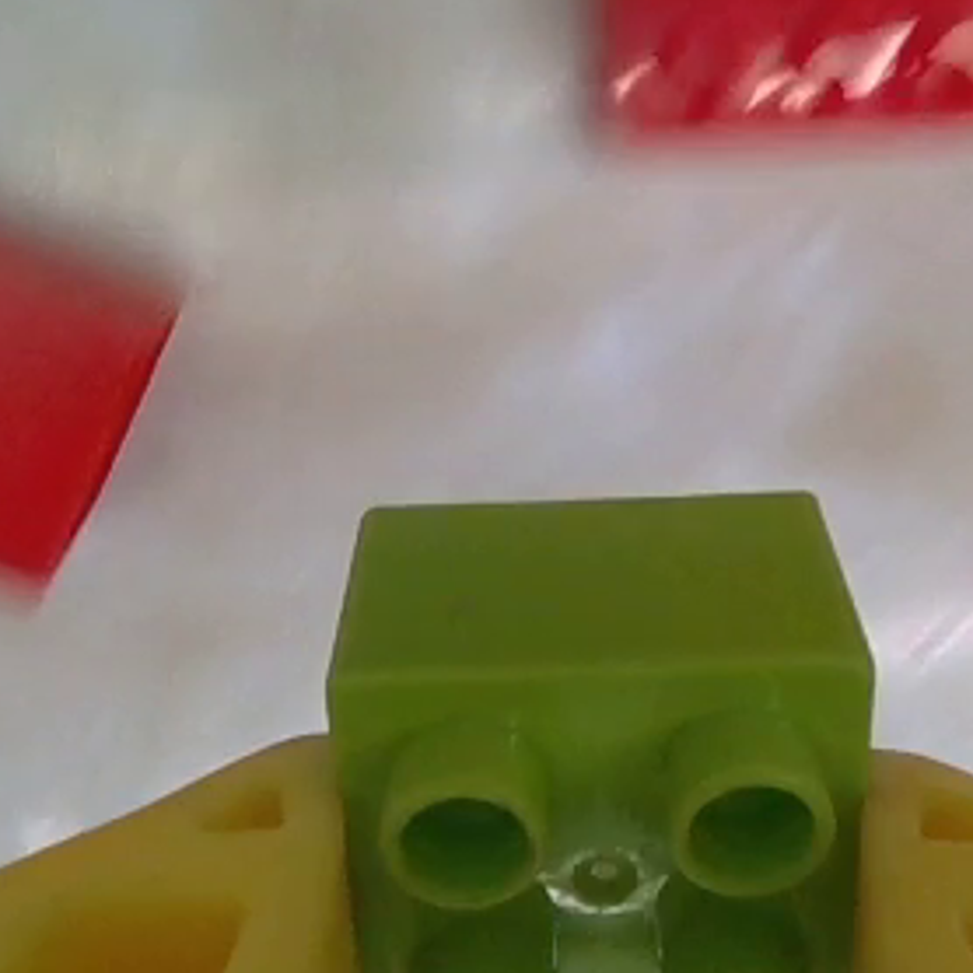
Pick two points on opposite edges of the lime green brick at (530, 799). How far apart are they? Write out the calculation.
True span ≈ 3.1 cm
Edges: (344, 806), (865, 787)
Span in pixels = √((865 - 344)² + (806 - 787)²) = 521 px
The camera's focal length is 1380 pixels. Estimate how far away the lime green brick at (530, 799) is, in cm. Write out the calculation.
Depth = focal length × true span / span in pixels = 1380 × 3.1 / 521 = 8.2 cm
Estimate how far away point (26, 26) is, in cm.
16.4
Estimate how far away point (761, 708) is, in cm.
8.1
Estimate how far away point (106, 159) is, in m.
0.17
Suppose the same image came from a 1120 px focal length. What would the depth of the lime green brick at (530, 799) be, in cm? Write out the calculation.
Depth = focal length × true span / span in pixels = 1120 × 3.1 / 521 = 6.7 cm
